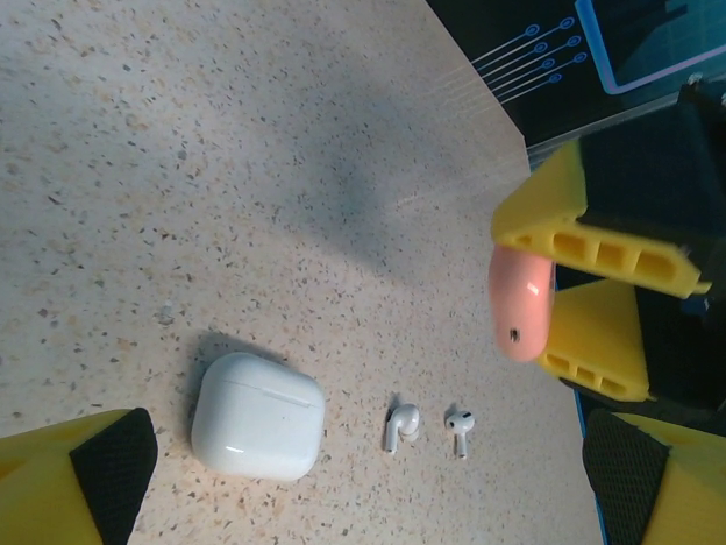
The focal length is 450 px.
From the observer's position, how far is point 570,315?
0.201 m

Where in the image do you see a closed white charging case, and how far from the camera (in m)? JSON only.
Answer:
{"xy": [256, 416], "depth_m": 0.168}

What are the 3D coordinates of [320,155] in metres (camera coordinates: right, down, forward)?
(-0.026, -0.072, 0.279)

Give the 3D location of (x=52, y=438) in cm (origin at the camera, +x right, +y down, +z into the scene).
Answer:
(-5.2, 2.8, 7.6)

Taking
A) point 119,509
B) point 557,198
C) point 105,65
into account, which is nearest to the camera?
point 119,509

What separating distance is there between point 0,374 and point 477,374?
1.113 feet

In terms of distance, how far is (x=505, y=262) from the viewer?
0.518 ft

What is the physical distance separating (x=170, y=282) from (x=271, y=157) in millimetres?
96

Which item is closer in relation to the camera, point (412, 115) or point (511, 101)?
point (412, 115)

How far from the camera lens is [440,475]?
0.303 metres

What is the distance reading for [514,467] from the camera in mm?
411

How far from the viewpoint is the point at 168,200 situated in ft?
0.602

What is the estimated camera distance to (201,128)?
20.7cm

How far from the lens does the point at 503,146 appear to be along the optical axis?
0.660 m

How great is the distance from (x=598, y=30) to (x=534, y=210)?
59.0 centimetres

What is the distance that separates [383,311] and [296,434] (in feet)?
0.414

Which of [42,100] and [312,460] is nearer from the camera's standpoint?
[42,100]

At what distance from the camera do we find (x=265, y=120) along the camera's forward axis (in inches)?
9.63
